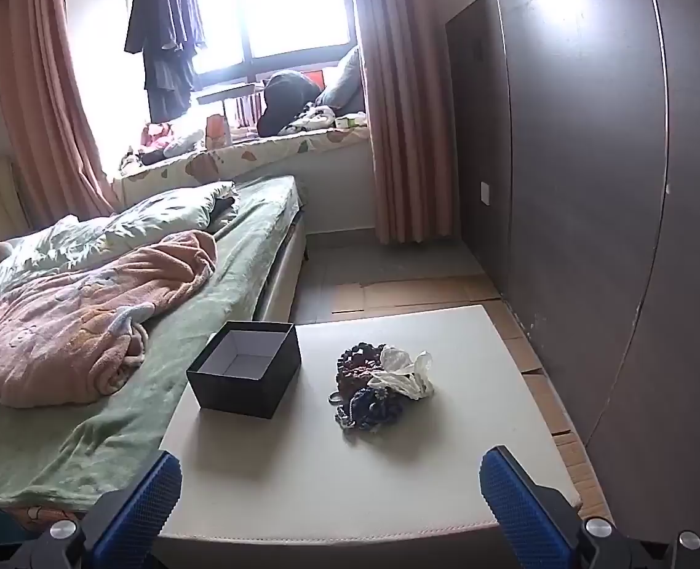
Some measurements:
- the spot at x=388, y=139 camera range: 1.73m
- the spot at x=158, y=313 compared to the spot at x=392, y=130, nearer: the spot at x=158, y=313
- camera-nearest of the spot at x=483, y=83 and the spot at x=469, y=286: the spot at x=483, y=83
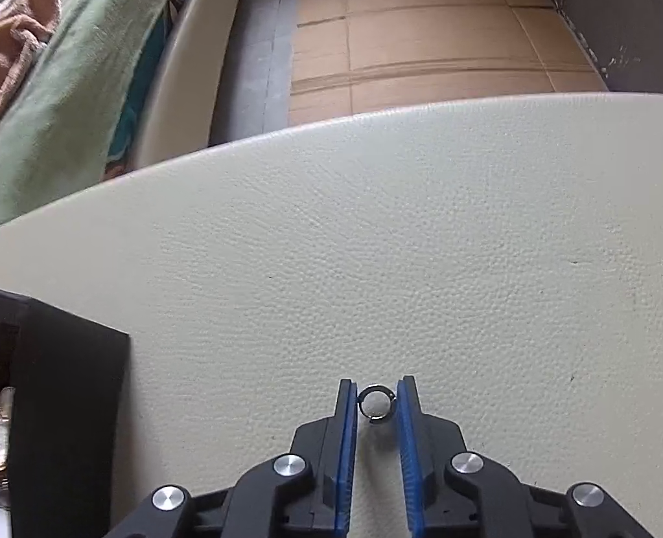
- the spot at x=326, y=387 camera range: 0.14m
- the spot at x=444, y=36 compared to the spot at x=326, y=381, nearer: the spot at x=326, y=381
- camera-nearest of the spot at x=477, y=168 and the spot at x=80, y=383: the spot at x=80, y=383
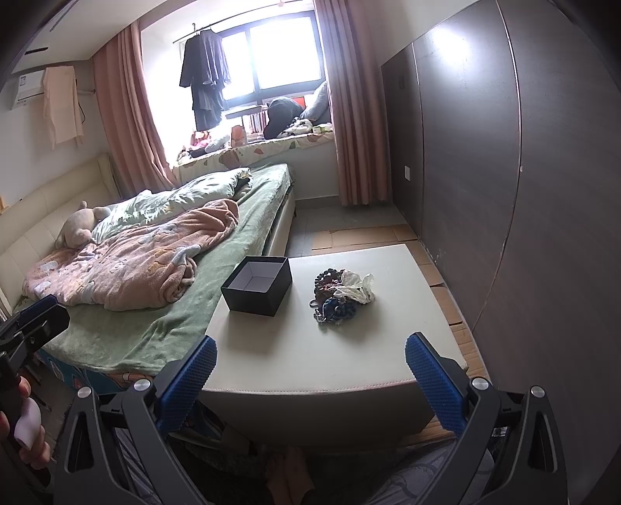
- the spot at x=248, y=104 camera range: 2.38m
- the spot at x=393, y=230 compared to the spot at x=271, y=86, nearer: the spot at x=393, y=230
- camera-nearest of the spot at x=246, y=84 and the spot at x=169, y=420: the spot at x=169, y=420
